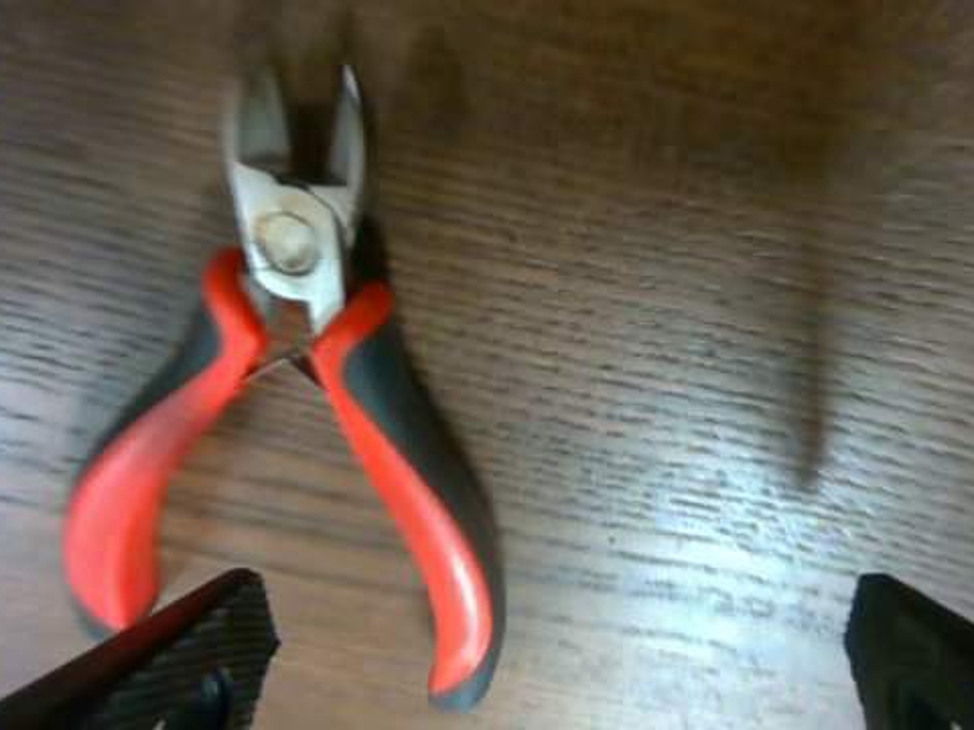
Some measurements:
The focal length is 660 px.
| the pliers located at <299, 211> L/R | left |
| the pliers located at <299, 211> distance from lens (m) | 0.08 |
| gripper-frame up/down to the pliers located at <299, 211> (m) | up by 0.05 |
